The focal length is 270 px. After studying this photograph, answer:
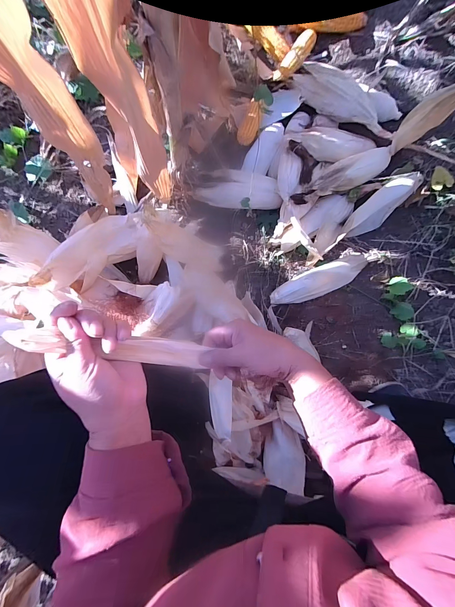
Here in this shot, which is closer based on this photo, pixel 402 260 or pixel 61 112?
pixel 61 112

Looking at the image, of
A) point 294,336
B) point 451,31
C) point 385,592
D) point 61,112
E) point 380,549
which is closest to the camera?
point 385,592

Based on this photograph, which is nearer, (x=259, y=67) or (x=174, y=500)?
(x=174, y=500)

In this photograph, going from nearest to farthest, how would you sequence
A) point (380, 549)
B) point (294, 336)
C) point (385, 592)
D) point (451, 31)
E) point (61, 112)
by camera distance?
point (385, 592) → point (380, 549) → point (61, 112) → point (294, 336) → point (451, 31)

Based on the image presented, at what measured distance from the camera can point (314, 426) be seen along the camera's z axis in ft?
1.043

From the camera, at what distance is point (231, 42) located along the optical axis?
755 mm

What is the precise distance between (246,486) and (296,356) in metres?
0.288

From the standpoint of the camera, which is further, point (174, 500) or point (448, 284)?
point (448, 284)

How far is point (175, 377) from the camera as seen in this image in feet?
2.911

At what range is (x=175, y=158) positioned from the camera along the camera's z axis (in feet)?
1.854

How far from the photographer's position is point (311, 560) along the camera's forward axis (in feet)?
0.714

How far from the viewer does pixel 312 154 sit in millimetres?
671

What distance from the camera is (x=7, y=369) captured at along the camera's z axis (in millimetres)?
543

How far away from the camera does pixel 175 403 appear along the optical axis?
0.879m

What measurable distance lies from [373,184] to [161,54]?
54.0 cm

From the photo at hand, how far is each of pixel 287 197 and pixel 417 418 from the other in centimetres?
53.8

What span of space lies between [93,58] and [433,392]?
82.2 cm

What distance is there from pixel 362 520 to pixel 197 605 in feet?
0.592

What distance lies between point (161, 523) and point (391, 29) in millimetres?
1168

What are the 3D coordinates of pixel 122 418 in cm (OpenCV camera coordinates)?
(-9.9, 10.8, 25.8)

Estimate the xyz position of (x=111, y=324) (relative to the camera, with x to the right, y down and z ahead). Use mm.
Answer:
(-114, 21, 268)

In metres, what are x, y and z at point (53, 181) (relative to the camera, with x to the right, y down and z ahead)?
(-0.470, -0.329, 0.739)

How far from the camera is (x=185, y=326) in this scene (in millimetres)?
593
